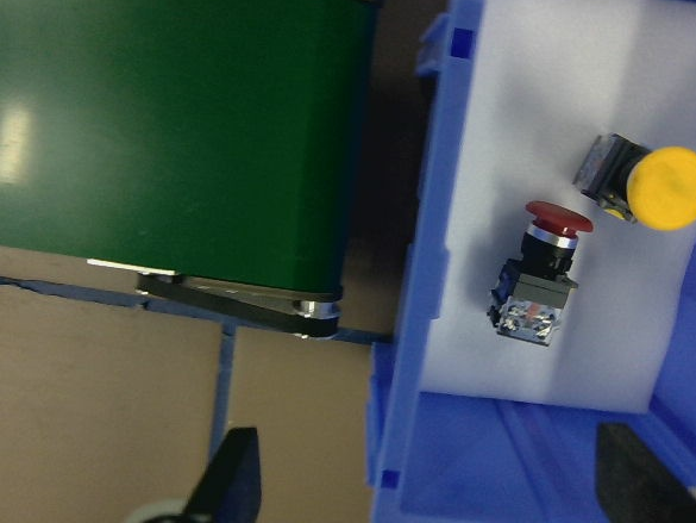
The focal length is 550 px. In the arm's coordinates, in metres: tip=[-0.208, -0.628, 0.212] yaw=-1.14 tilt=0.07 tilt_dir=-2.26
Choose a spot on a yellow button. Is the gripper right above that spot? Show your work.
Yellow button: at (670, 186)
Where the gripper would land: (406, 344)
Error right in the picture ≈ 0.124 m
Error up in the picture ≈ 0.061 m
Picture right, in the arm's axes = (cos(yaw), sin(yaw)) = (cos(-1.14), sin(-1.14)) = (0.418, -0.909)
Picture up, in the arm's axes = (-sin(yaw), cos(yaw)) = (0.909, 0.418)
Move = error right × picture right + error up × picture up = 0.124 × (0.418, -0.909) + 0.061 × (0.909, 0.418) = (0.107, -0.087) m
Goal = tip + move = (-0.208, -0.628) + (0.107, -0.087) = (-0.101, -0.715) m
Length of the move = √(0.107² + (-0.087)²) = 0.138 m
Lined up (within 0.02 m)? 0.138 ≥ 0.02, so no
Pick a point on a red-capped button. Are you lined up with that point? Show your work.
Red-capped button: at (556, 219)
Where the gripper would land: (406, 344)
Error right in the picture ≈ 0.084 m
Error up in the picture ≈ 0.042 m
Picture right, in the arm's axes = (cos(yaw), sin(yaw)) = (cos(-1.14), sin(-1.14)) = (0.418, -0.909)
Picture up, in the arm's axes = (-sin(yaw), cos(yaw)) = (0.909, 0.418)
Move = error right × picture right + error up × picture up = 0.084 × (0.418, -0.909) + 0.042 × (0.909, 0.418) = (0.073, -0.059) m
Goal = tip + move = (-0.208, -0.628) + (0.073, -0.059) = (-0.135, -0.687) m
Length of the move = √(0.073² + (-0.059)²) = 0.094 m
Lined up (within 0.02 m)? 0.094 ≥ 0.02, so no
